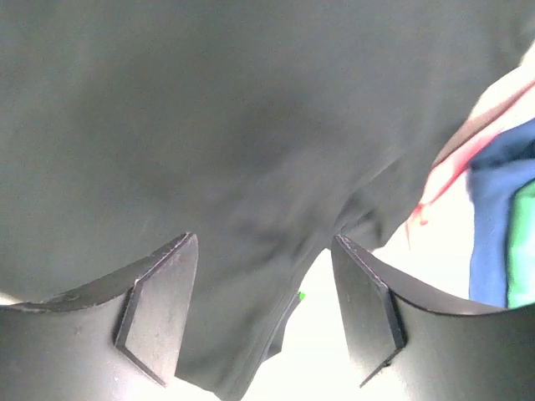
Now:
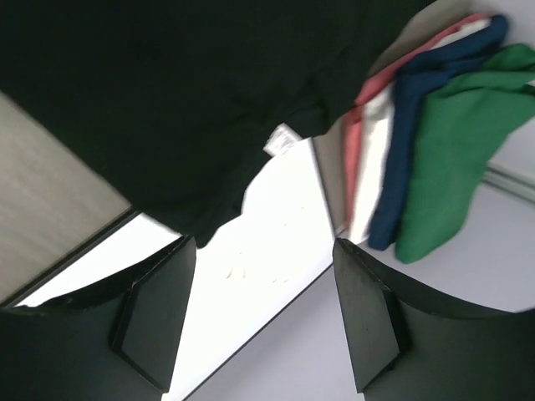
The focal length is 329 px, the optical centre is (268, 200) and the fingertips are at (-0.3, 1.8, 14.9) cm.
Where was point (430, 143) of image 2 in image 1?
[529, 252]
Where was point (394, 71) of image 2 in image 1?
[468, 161]
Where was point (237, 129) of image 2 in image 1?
[266, 269]
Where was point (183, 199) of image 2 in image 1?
[206, 357]
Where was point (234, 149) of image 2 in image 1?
[263, 292]
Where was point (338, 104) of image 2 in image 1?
[395, 213]
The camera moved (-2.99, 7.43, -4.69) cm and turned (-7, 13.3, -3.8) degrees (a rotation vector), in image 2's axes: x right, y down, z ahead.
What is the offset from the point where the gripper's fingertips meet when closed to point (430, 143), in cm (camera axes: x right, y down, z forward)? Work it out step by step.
Same point in image 1: (529, 252)
Lens distortion: small
Without the rotation = (529, 252) rotated by (7, -13.3, 3.8) degrees = (418, 219)
Parallax in y = 219 − 143 = 76 px
Pixels from centre = 219 − 200 = 19 px
Depth = (focal length × move down − pixels from centre × move ahead) ÷ parallax = (329 × 7.43 − 19 × (-4.69)) ÷ 76 = (2444.47 − (-89.11)) ÷ 76 = 2533.58 ÷ 76 = 33.3 cm
Right of the camera = (x − centre x) × depth ÷ focal length = (430 − 268) × 33.3 ÷ 329 = 16.4 cm
Down from the camera = (y − centre y) × depth ÷ focal length = (143 − 200) × 33.3 ÷ 329 = -5.8 cm
Offset = (right, down, depth) − fingertips = (16.4, -5.8, 33.3) − (-0.3, 1.8, 14.9) = (16.7, -7.6, 18.4) cm
Would the fingertips close on that exact spot? no
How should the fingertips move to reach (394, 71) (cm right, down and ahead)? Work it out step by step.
Same point in image 1: (468, 161)
Lens distortion: small
Without the rotation = (468, 161) rotated by (7, -13.3, 3.8) degrees = (381, 136)
Parallax in y = 136 − 71 = 65 px
Pixels from centre = 136 − 200 = -64 px
Depth = (focal length × move down − pixels from centre × move ahead) ÷ parallax = (329 × 7.43 − (-64) × (-4.69)) ÷ 65 = (2444.47 − 300.16) ÷ 65 = 2144.31 ÷ 65 = 33.0 cm
Right of the camera ≈ 12.8 cm
Down from the camera ≈ -13.0 cm
Offset = (right, down, depth) − fingertips = (12.8, -13.0, 33.0) − (-0.3, 1.8, 14.9) = (13.1, -14.8, 18.1) cm
Would the fingertips close on that exact spot? no
